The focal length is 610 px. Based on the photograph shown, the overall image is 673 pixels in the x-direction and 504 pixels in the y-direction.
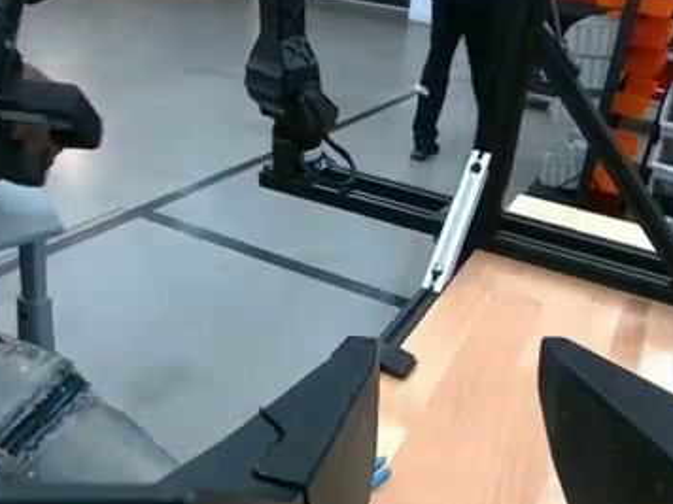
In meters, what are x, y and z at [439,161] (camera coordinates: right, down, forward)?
(0.557, -0.485, 3.242)

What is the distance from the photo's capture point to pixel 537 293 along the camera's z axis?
578mm

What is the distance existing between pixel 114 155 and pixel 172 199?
0.649 meters

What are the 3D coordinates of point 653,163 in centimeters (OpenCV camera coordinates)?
(111.9, -31.5, 205.5)

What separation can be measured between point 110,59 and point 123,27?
0.923 metres

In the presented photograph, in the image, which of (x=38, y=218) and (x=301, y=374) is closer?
(x=38, y=218)

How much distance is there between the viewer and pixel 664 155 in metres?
2.038

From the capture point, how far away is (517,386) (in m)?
0.456

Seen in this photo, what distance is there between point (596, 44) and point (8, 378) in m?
2.415

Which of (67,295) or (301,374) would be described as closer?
(301,374)

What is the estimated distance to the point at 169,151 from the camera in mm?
3299

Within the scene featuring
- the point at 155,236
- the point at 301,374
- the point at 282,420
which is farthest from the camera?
the point at 155,236

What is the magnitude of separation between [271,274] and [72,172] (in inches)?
51.97

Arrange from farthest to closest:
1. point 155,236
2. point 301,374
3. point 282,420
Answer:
point 155,236, point 301,374, point 282,420

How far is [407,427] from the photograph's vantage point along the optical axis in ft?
1.358

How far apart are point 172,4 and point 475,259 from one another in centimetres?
650.4

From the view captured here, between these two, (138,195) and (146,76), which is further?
(146,76)

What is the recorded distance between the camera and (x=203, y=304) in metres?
2.082

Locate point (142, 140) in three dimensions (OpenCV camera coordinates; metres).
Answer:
(-1.030, -0.600, 3.418)

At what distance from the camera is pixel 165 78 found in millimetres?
4529

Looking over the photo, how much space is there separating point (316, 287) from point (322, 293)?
47mm

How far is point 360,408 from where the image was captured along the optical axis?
0.267 ft

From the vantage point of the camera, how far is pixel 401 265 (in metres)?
2.376
